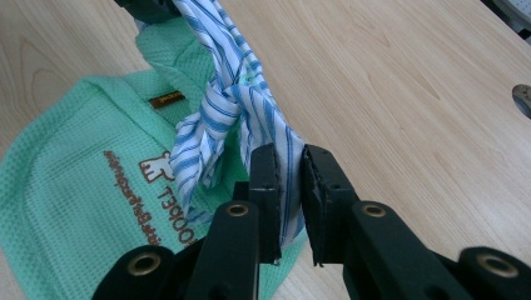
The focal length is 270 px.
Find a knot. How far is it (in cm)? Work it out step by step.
Position in the image: (218, 109)
Edge pixels: (205, 128), (225, 96)
Span in the image = sqrt((225 - 205)**2 + (128 - 96)**2) = 38 px
True span ~ 1.4 cm
Distance from the camera = focal length * true span / span in the image = 270 * 1.4 / 38 = 9.9 cm
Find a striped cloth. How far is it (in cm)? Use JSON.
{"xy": [238, 100], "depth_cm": 9.6}
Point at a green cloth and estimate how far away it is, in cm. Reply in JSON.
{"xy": [87, 208], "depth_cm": 15.8}
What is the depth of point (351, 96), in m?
0.24
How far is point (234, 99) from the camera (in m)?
0.10
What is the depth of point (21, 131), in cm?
16.3
